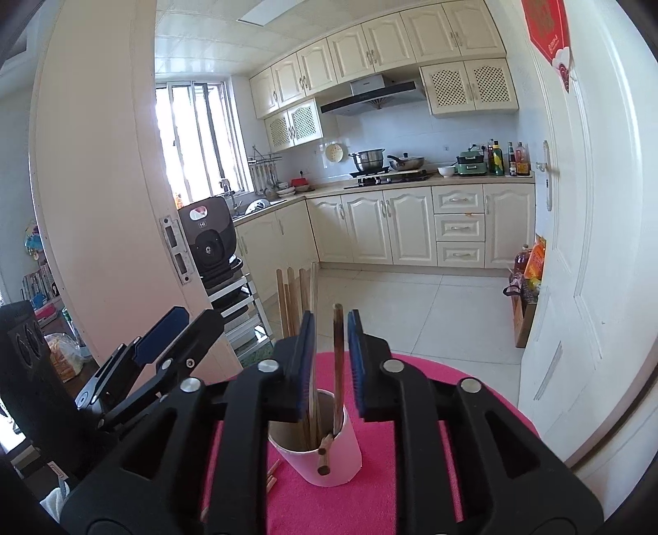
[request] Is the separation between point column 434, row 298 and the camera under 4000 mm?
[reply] Yes.
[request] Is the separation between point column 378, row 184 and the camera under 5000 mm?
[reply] Yes.
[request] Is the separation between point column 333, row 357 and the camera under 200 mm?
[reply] No.
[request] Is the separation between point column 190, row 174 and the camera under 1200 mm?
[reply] No.
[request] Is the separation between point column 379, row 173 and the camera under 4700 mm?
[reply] Yes.
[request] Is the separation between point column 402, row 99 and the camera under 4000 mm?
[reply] Yes.
